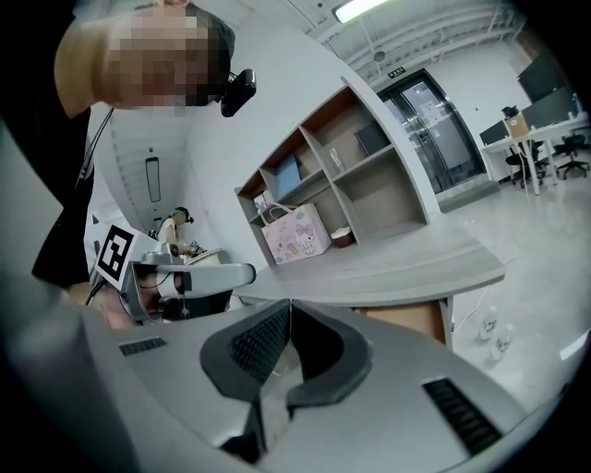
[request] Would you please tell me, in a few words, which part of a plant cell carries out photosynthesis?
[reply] The chloroplast
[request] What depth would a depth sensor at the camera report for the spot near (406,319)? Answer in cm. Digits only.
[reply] 22.8
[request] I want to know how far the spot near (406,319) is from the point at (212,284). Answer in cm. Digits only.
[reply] 36.9
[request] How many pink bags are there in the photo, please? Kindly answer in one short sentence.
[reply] There is one pink bag.
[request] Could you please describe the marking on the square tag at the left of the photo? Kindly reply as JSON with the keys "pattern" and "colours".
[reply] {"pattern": "blocky square fiducial marker", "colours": ["black", "white"]}
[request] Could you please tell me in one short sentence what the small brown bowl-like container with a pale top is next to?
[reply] It is next to the pink cartoon bag.
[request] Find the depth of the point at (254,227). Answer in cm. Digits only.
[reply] 90.8
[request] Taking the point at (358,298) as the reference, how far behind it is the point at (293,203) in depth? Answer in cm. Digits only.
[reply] 53.3
